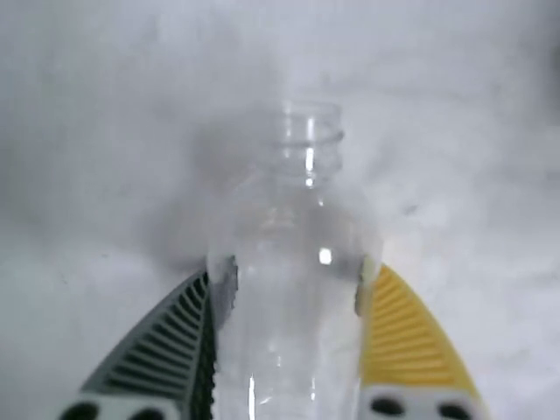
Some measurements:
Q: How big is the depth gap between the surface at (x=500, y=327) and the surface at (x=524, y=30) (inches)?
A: 1.2 inches
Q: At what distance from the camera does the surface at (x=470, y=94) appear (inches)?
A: 4.2 inches
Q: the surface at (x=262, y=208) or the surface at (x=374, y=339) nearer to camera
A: The surface at (x=374, y=339)
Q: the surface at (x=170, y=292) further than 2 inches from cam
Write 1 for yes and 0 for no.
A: 1
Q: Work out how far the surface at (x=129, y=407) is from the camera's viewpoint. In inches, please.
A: 3.3 inches
